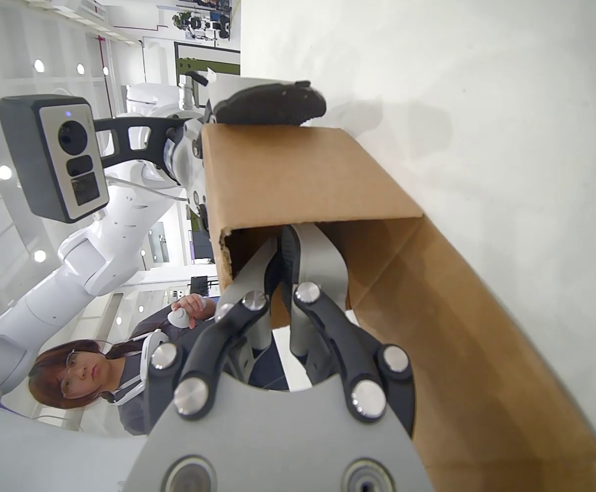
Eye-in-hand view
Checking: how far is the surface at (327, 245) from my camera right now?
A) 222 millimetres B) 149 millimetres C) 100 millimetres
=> C)
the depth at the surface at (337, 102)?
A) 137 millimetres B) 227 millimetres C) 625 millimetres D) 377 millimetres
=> A)
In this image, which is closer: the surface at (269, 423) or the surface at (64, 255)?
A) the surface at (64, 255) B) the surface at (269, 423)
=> B)
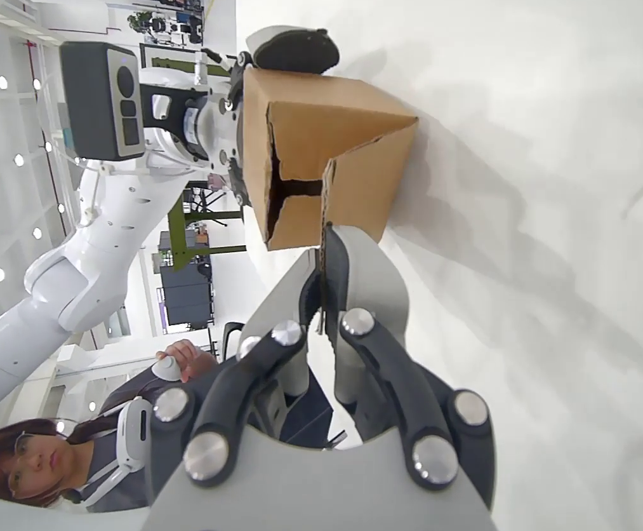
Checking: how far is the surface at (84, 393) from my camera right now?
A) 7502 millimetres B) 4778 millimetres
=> B)
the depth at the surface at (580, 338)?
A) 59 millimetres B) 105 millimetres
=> B)
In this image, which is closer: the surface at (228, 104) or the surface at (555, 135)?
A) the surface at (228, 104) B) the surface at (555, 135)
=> B)
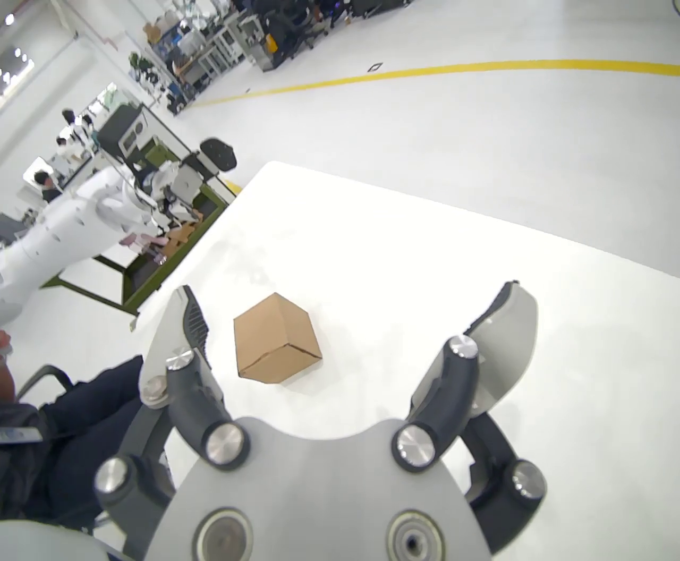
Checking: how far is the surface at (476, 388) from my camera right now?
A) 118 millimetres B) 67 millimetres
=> B)
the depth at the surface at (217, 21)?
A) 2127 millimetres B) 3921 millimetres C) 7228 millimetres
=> B)
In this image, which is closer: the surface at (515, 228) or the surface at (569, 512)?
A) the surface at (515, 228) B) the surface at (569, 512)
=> B)
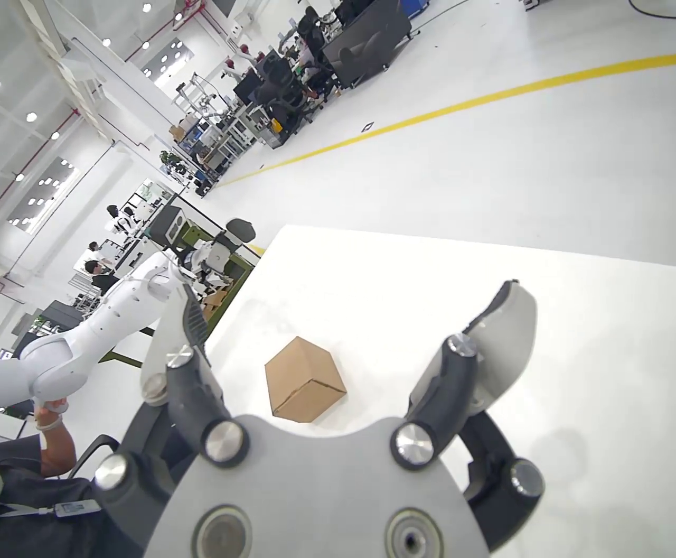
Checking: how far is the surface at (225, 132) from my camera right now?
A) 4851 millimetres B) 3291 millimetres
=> A)
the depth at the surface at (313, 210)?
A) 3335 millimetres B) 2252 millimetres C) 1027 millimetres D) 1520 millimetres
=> B)
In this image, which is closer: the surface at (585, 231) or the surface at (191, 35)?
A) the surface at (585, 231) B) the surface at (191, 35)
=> A)
